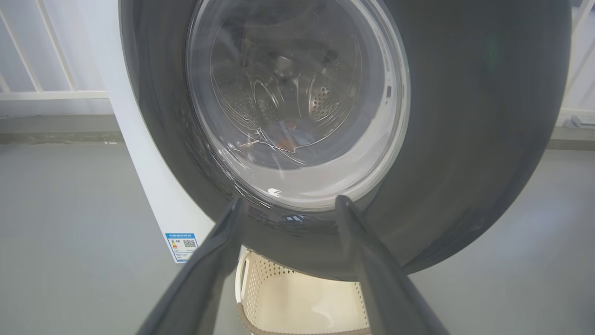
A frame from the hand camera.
Question: which one is more distant the spot at pixel [524, 235] or the basket at [301, 307]
Answer: spot at pixel [524, 235]

Question: From this vantage point, how far off is the spot at pixel [49, 144] in cm? Roughly is fine. Digits only.
Answer: 100

Question: Looking at this photo, is the spot at pixel [71, 111] or the spot at pixel [525, 286] farther from where the picture was taken?
Answer: spot at pixel [71, 111]

Question: Range to the spot at pixel [113, 74] in cm? Roughly is fine. Digits only.
Answer: 33

